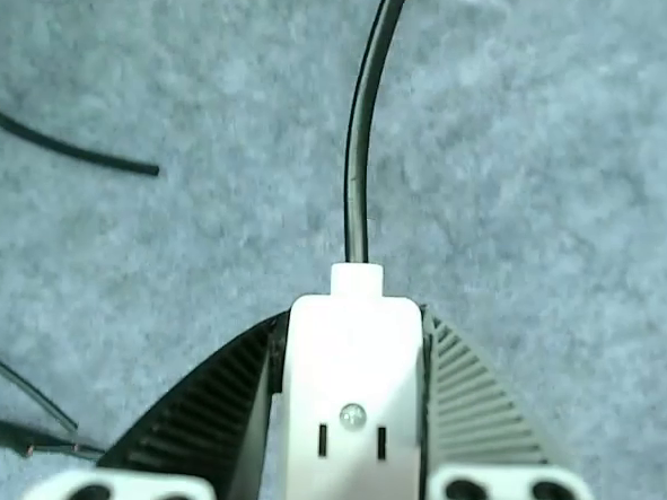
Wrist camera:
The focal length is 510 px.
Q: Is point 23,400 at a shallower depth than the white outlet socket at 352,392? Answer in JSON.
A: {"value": false}
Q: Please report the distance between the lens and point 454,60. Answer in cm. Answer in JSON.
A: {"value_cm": 13.3}
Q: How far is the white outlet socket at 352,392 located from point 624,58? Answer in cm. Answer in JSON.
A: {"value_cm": 11.0}
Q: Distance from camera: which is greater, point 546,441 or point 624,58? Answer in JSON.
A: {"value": "point 624,58"}
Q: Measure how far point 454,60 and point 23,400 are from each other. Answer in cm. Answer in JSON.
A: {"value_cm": 19.2}
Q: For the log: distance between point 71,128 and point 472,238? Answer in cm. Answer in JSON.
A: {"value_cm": 12.1}
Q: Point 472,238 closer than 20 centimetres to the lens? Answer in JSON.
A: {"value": true}
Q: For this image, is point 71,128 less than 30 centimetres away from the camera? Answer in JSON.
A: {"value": true}
